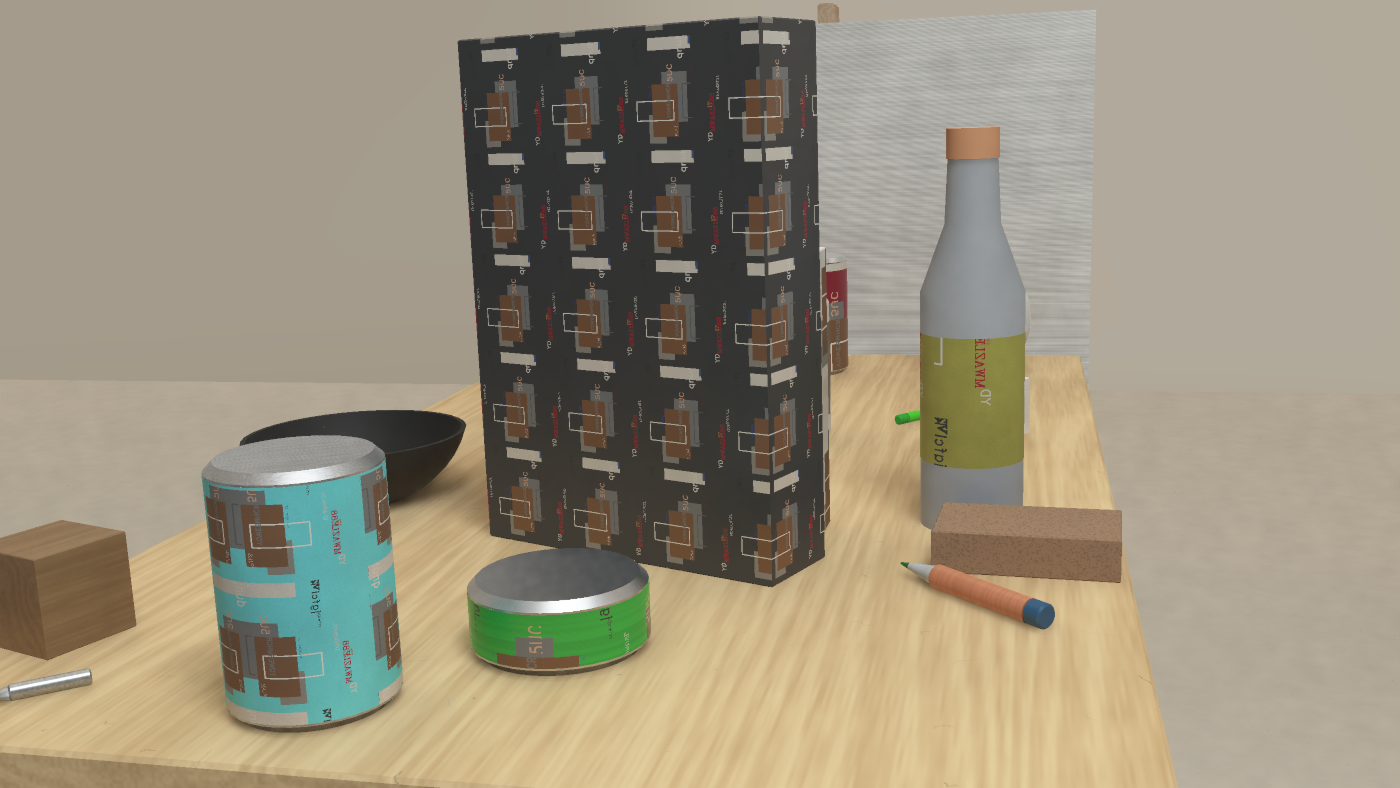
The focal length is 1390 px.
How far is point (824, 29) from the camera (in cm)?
140.4
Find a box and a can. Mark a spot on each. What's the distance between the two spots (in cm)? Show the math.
Box: pixel (1029, 541), depth ≈ 72.1 cm
Can: pixel (303, 581), depth ≈ 55.4 cm
Offset in the image plane ≈ 33.0 cm
Depth offset = 72.1 - 55.4 = 16.7 cm
Straight-line distance = √(offset in the image plane² + depth offset²) = √(33.0² + 16.7²) = 37.0 cm
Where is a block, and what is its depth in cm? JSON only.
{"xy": [63, 588], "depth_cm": 66.2}
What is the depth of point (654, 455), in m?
0.751
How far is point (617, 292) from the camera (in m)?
0.745
